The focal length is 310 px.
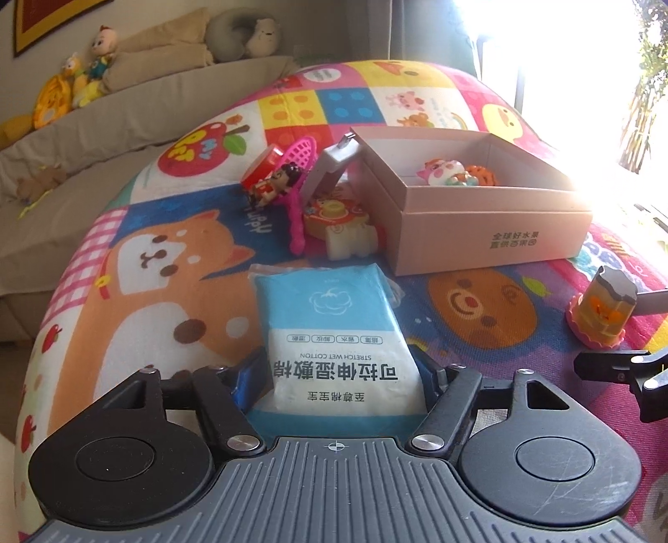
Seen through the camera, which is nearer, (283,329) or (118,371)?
(283,329)

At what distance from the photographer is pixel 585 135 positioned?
1627 millimetres

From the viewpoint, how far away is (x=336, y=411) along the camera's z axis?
3.88 inches

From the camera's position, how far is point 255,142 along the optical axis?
0.413 m

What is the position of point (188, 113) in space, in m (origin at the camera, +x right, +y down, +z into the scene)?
(-0.545, -0.595, 0.977)

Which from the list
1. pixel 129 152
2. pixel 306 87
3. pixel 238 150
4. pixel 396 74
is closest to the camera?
pixel 238 150

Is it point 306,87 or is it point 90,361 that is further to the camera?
point 306,87

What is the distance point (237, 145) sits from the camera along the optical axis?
0.408m

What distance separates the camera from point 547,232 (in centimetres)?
21.7

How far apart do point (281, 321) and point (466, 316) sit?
12.5 cm

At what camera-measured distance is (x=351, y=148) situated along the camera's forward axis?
264 millimetres

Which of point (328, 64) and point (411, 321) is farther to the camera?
point (328, 64)

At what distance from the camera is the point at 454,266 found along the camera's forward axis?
22.6 centimetres

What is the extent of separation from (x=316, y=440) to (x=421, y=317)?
0.478 ft

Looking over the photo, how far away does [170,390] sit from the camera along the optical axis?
0.083 meters

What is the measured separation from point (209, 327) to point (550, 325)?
0.765ft

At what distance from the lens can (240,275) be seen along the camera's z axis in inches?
9.23

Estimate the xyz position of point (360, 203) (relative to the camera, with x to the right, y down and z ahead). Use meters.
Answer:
(0.023, -0.061, 0.275)

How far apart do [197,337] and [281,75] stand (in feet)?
3.634

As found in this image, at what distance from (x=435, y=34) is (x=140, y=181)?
4.332ft

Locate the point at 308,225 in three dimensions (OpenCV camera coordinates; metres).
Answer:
(-0.022, -0.039, 0.267)

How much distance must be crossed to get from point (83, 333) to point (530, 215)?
35.4 cm

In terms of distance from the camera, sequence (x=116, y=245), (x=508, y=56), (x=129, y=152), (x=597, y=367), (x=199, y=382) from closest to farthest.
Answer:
(x=199, y=382) < (x=597, y=367) < (x=116, y=245) < (x=129, y=152) < (x=508, y=56)
